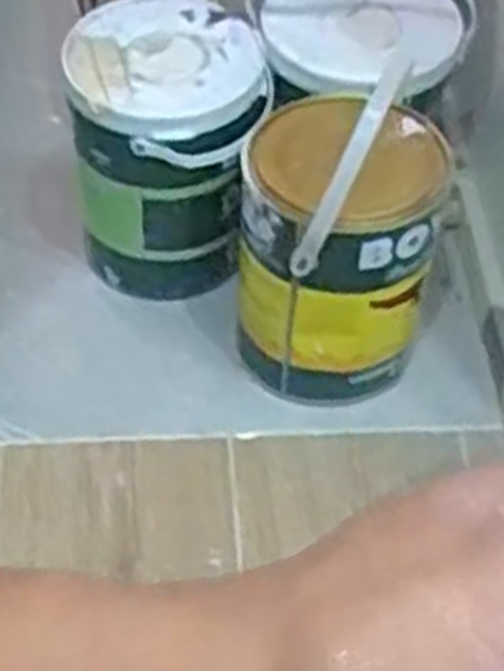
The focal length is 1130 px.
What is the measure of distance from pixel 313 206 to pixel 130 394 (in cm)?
25.8

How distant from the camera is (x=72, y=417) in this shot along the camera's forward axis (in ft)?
3.337

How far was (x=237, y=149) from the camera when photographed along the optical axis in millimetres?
984

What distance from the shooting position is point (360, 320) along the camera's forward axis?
0.958m

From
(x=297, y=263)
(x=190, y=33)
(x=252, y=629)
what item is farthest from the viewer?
(x=190, y=33)

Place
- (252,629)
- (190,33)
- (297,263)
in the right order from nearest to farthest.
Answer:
1. (252,629)
2. (297,263)
3. (190,33)

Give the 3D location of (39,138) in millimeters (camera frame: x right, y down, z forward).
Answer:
(-229, -210, 1225)

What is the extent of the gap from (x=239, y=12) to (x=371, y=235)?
290 mm

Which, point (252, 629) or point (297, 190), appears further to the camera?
point (297, 190)

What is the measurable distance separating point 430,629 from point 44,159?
3.389ft

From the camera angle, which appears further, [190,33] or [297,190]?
[190,33]

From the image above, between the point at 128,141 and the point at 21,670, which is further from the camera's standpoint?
the point at 128,141

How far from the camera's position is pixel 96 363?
3.467 ft

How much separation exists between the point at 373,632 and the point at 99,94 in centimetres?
80.9

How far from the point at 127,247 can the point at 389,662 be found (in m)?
0.876

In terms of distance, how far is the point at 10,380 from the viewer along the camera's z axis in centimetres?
104.1

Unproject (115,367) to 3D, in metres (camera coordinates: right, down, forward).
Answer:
(-0.127, 0.029, 1.051)

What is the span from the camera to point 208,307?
1093 millimetres

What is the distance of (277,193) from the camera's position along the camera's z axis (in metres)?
0.898

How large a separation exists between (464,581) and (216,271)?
0.871 m

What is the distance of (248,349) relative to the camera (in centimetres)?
103.7

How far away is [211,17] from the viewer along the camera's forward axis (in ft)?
3.446

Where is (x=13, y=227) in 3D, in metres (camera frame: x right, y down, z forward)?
(-0.241, -0.109, 1.143)
